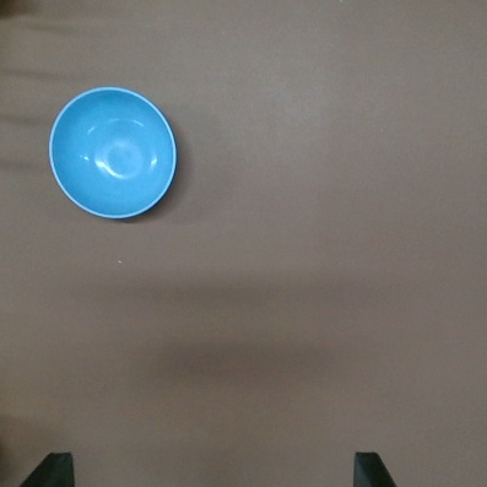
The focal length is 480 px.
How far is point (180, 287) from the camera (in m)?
0.581
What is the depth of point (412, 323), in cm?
59.0
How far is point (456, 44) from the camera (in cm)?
52.2
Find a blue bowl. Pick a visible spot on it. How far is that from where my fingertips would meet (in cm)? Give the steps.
Where the fingertips would meet: pixel (215, 463), depth ≈ 16.4 cm
Blue bowl: pixel (112, 149), depth ≈ 53.3 cm
Forward = object depth − fingertip depth = 53.3 − 16.4 = 36.9 cm
Right of the fingertips ≈ -14.0 cm
Down from the fingertips ≈ -21.4 cm
Distance = √(forward² + right² + down²) = √(36.9² + (-14.0)² + (-21.4)²) = 44.9 cm
